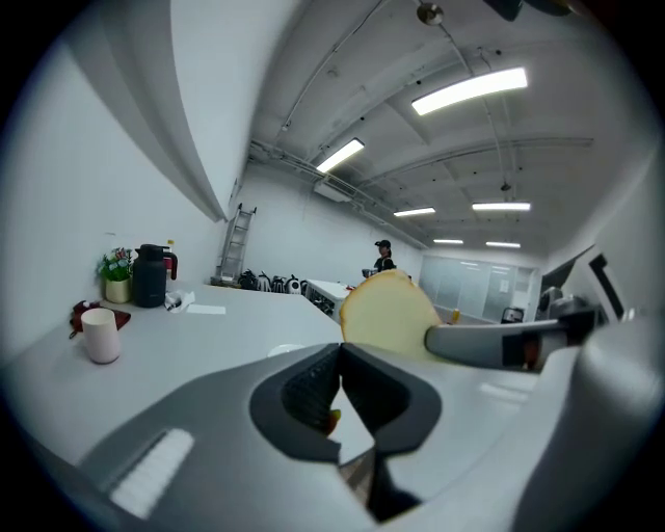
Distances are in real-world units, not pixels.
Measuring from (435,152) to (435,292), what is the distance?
499.8 cm

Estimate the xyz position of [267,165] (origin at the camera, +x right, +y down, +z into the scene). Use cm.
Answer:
(-160.5, -238.7, 317.9)

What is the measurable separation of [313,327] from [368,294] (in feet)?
1.758

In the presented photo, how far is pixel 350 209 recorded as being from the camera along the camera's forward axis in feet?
15.236

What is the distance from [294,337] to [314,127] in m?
3.063

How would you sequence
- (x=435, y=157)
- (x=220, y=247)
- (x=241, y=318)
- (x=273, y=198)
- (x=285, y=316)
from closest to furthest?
(x=241, y=318)
(x=285, y=316)
(x=435, y=157)
(x=220, y=247)
(x=273, y=198)

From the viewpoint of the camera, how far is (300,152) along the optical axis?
2808 mm

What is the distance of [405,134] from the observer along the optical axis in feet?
6.728

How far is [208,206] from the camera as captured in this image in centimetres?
155.0

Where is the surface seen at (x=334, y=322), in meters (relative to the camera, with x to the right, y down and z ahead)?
(-0.007, 0.280, 0.754)

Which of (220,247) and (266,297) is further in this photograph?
(220,247)

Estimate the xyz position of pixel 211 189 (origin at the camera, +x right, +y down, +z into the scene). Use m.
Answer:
(-1.116, -0.693, 1.116)

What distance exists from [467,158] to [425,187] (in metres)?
1.449

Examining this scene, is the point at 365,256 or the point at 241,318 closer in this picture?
the point at 241,318

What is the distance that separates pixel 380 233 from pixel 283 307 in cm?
524.1

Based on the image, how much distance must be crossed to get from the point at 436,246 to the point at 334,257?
14.803 ft

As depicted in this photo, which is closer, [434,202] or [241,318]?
[241,318]

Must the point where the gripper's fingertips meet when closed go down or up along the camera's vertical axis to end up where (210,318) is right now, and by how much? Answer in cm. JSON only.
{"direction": "down", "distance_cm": 13.4}

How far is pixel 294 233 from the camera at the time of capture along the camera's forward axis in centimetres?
375.6

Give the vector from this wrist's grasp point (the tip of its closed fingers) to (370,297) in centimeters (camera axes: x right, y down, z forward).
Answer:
(3.2, -1.7, 6.6)

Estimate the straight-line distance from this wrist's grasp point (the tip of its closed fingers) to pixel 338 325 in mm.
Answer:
660

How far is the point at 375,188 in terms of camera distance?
13.890 ft

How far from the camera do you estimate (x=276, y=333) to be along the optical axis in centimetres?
52.0

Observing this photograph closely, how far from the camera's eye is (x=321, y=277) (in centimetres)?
429.1

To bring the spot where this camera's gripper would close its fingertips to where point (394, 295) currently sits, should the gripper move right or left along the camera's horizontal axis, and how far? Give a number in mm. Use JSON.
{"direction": "right", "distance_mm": 61}

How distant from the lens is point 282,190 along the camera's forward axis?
3.457 meters

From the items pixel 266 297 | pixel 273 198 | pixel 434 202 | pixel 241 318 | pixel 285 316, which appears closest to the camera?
pixel 241 318
